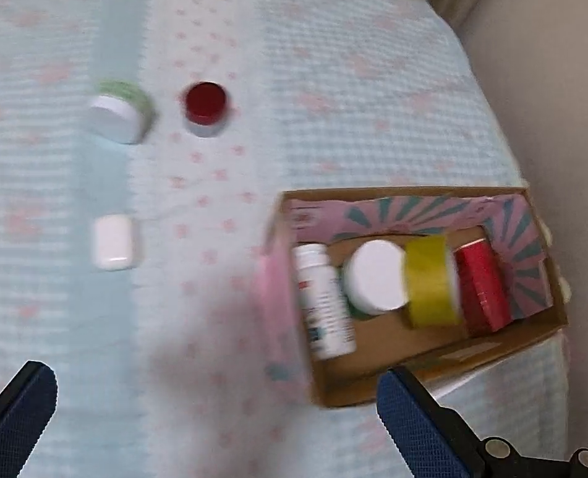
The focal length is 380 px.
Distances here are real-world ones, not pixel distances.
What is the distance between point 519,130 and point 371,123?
48.5 cm

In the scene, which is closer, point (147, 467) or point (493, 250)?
point (147, 467)

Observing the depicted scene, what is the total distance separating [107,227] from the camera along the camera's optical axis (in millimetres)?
345

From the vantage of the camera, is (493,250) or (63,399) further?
(493,250)

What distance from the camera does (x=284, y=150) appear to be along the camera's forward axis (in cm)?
44.7

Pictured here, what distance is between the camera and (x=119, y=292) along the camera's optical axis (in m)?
0.339

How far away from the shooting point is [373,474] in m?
0.332

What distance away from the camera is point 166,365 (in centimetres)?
32.5

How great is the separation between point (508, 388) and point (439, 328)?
13.5 centimetres

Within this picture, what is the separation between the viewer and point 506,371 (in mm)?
407

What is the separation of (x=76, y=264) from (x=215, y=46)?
356 millimetres

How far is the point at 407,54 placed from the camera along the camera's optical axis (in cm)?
58.1

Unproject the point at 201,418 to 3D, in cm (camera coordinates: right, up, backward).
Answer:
(-8.0, -16.5, -31.5)

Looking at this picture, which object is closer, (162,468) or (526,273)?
(162,468)

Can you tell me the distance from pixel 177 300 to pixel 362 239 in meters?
0.206

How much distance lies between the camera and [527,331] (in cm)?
36.0

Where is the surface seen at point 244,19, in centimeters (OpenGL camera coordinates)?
(-6.2, 34.2, -52.1)

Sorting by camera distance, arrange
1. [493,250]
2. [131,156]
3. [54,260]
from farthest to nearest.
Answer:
[493,250] > [131,156] > [54,260]

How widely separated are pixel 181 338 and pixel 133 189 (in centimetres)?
16.9

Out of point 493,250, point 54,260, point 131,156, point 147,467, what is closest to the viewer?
point 147,467

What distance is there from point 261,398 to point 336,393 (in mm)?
80

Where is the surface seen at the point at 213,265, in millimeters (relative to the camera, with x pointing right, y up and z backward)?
(-80, -26, -375)

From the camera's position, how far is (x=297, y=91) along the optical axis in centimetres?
48.9
